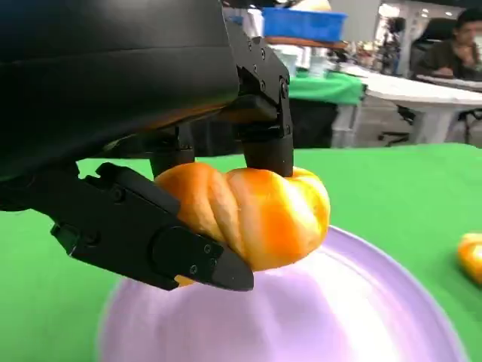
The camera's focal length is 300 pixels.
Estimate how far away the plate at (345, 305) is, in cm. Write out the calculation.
Real span ≈ 20.0 cm
Edge pixels: (114, 294), (428, 294)
Span in pixels = 428 - 114 = 314 px
Distance = focal length * real span / span in pixels = 300 * 20.0 / 314 = 19.1 cm
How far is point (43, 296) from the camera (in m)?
0.206
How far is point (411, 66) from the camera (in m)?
2.649
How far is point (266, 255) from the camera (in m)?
0.134
